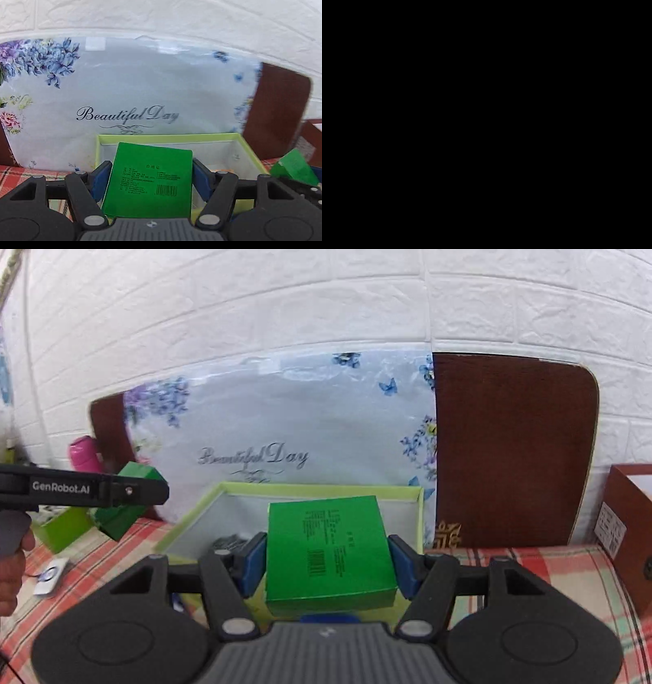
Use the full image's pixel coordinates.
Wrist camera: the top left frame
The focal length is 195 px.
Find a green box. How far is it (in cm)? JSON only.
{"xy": [151, 183], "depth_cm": 12.7}
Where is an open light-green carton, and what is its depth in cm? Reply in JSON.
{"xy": [230, 150], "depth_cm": 38.6}
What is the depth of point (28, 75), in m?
0.253
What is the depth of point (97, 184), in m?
0.112
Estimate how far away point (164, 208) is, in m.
0.115
